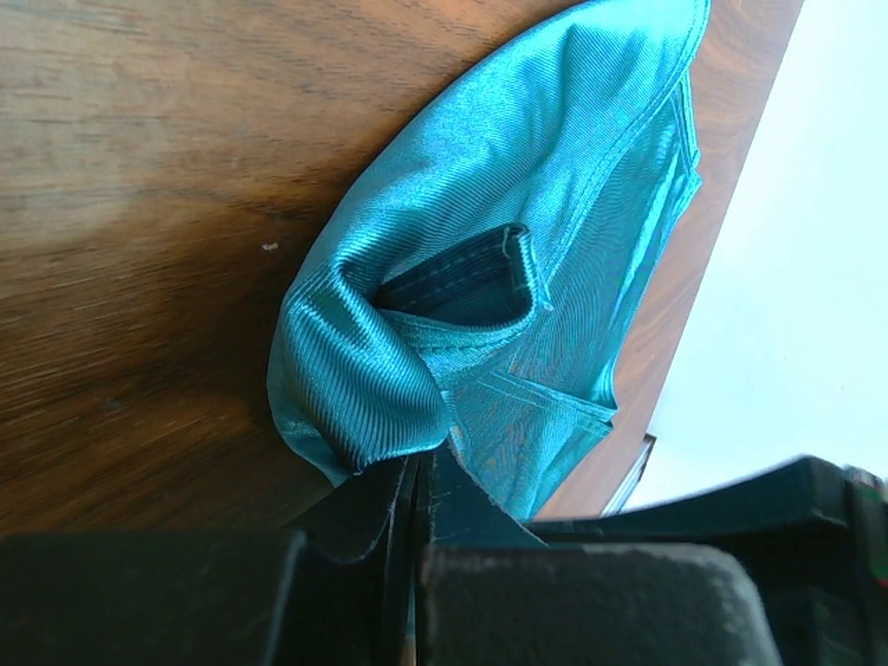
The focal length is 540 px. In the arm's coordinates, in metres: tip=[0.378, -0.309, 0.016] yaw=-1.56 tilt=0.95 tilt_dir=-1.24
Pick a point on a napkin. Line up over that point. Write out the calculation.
Napkin: pixel (527, 208)
Where the gripper would land: (405, 417)
Offset right in the picture ≈ 0.056 m
Offset up in the picture ≈ 0.045 m
Picture right, in the arm's axes = (cos(yaw), sin(yaw)) = (cos(-1.56), sin(-1.56)) = (0.011, -1.000)
Picture up, in the arm's axes = (-sin(yaw), cos(yaw)) = (1.000, 0.011)
Move = offset right × picture right + offset up × picture up = 0.056 × (0.011, -1.000) + 0.045 × (1.000, 0.011) = (0.046, -0.056) m
Target = tip + move = (0.378, -0.309) + (0.046, -0.056) = (0.424, -0.365) m
Length of the move = √(0.046² + (-0.056)²) = 0.072 m
Lined up to begin with (within 0.02 m)? 0.072 ≥ 0.02, so no
